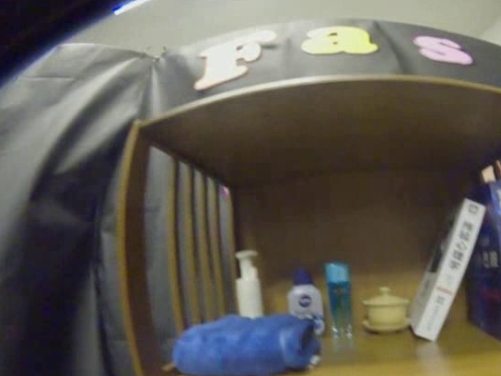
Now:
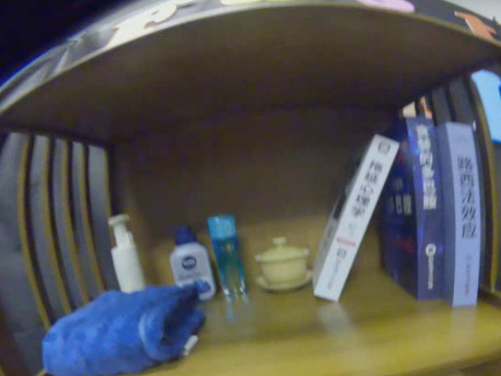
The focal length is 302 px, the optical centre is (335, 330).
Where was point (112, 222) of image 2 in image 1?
[239, 256]
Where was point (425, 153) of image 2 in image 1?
out of view
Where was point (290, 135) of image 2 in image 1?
[392, 197]
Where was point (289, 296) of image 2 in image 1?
[390, 337]
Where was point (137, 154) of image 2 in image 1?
[257, 200]
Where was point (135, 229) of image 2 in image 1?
[258, 266]
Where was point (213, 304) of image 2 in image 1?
[323, 339]
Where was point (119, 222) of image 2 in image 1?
[245, 257]
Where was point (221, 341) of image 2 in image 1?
[337, 362]
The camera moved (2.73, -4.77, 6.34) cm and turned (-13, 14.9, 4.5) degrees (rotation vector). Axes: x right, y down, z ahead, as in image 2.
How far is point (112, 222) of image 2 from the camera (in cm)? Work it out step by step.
Same point in image 1: (239, 256)
Lens distortion: too large to triangulate
Depth ≈ 32.5 cm
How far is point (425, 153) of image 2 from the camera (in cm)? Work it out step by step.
Same point in image 1: out of view, so can't triangulate
Depth ≈ 28.0 cm
